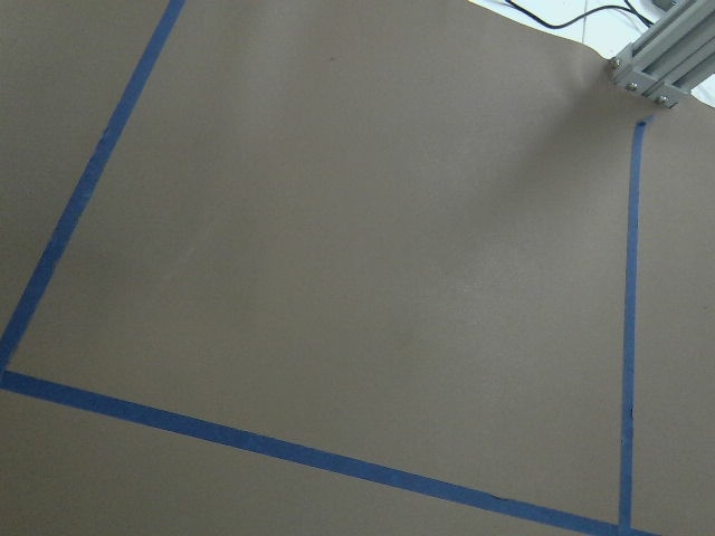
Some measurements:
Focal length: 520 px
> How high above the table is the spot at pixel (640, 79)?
About 1.6 centimeters.
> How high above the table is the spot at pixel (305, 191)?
About 0.0 centimeters.
